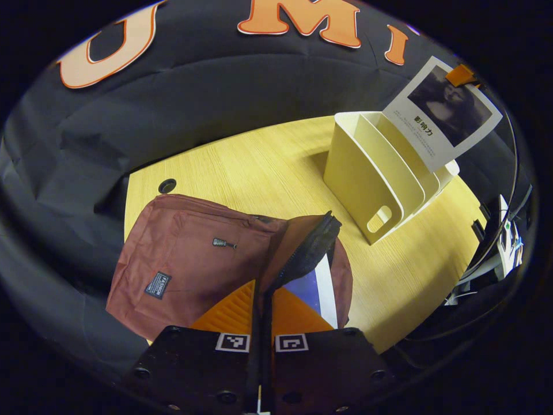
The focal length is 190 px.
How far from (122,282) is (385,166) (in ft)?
1.78

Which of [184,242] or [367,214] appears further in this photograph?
[367,214]

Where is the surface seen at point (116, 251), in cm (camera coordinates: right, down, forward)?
(-48.8, 15.4, 39.0)

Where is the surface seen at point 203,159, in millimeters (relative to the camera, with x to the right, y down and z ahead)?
(-211, -161, 495)

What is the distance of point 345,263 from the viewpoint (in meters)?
0.30

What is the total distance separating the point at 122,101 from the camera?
0.24m

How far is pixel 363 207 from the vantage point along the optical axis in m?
0.34

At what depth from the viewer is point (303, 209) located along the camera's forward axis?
0.40m

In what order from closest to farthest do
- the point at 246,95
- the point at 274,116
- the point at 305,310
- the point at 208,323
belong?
the point at 208,323
the point at 305,310
the point at 246,95
the point at 274,116

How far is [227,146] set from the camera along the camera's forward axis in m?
0.53

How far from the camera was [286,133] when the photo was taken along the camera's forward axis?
564mm

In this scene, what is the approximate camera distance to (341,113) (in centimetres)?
31.0

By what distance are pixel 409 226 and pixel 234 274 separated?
420 mm

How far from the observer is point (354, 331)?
6.4 centimetres

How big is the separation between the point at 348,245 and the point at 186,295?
1.039 feet

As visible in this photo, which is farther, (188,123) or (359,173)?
(188,123)

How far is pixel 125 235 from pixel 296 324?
46.9cm

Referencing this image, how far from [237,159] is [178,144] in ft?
0.63

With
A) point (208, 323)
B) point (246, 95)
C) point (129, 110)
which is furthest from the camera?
point (246, 95)

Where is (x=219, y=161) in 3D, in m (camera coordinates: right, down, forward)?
(-0.161, -0.151, 0.491)

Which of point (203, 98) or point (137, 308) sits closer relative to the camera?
point (137, 308)

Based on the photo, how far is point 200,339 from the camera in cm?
5.7

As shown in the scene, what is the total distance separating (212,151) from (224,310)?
1.720ft
